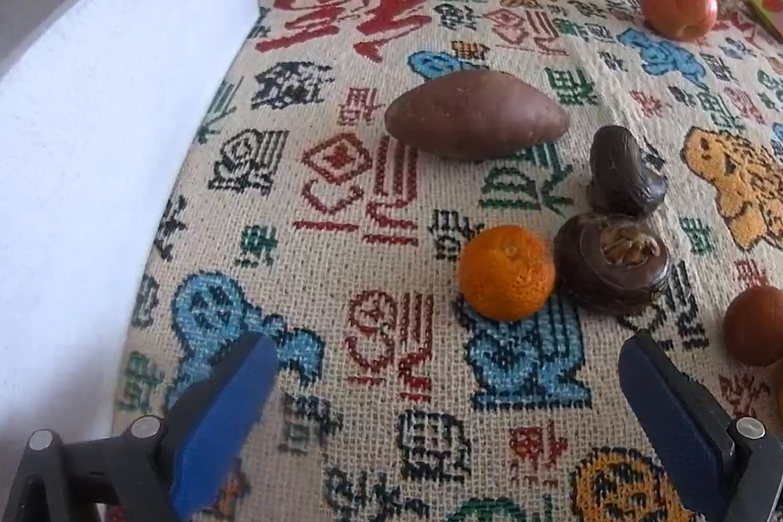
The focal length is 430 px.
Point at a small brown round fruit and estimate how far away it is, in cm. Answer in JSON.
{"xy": [761, 318], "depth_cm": 12.2}
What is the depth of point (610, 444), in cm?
11.6
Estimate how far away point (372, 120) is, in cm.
20.3
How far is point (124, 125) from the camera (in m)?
0.12
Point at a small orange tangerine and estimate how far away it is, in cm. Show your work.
Pixel: (507, 271)
Edges: (458, 273), (554, 273)
Span in the image = 554 - 458 = 96 px
True span: about 3.1 cm
Distance = focal length * true span / span in the image = 430 * 3.1 / 96 = 13.9 cm
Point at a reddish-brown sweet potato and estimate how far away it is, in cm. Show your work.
Pixel: (469, 115)
Edges: (474, 71), (478, 159)
Span in the image = sqrt((478 - 474)^2 + (159 - 71)^2) = 88 px
True span: about 3.7 cm
Distance = focal length * true span / span in the image = 430 * 3.7 / 88 = 18.1 cm
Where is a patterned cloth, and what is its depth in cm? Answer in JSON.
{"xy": [446, 480], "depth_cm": 10.8}
